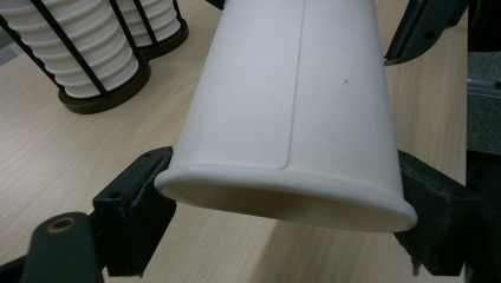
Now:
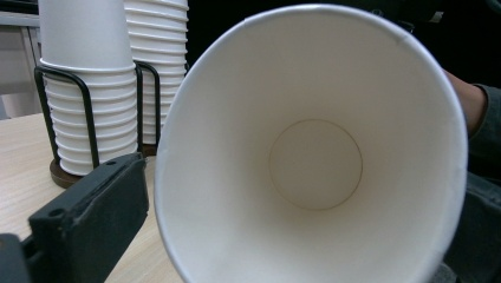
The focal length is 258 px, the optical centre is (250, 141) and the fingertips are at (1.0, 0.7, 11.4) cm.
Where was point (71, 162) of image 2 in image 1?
[72, 86]
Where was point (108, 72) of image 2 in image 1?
out of view
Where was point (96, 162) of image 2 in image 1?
[94, 78]
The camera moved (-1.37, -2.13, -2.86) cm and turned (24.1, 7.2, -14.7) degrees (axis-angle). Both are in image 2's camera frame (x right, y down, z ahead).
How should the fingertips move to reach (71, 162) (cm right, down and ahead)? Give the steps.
In image 1: (72, 86)
Lens distortion: small
Without the rotation = (72, 86) rotated by (-24.1, -7.2, 14.7) degrees = (35, 144)
Disparity in x = 35 - 71 = -36 px
Pixels from centre = 35 - 250 = -215 px
Depth = (focal length * move right - pixels from centre * move ahead) / disparity = (258 * (-1.37) - (-215) * (-2.86)) / (-36) = (-353.46 - 614.9) / (-36) = -968.36 / (-36) = 26.9 cm
Right of the camera ≈ -18.9 cm
Down from the camera ≈ 2.1 cm
Offset = (right, down, depth) - fingertips = (-18.9, 2.1, 26.9) - (1.0, 0.7, 11.4) = (-19.9, 1.4, 15.5) cm
Between the fingers? no
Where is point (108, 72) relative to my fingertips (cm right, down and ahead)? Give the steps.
In image 1: out of view, so can't triangulate
Estimated depth ≈ 25.2 cm
Right of the camera ≈ -14.1 cm
Down from the camera ≈ -6.9 cm
Offset = (right, down, depth) - fingertips = (-14.1, -6.9, 25.2) - (1.0, 0.7, 11.4) = (-15.1, -7.6, 13.8) cm
Between the fingers? no
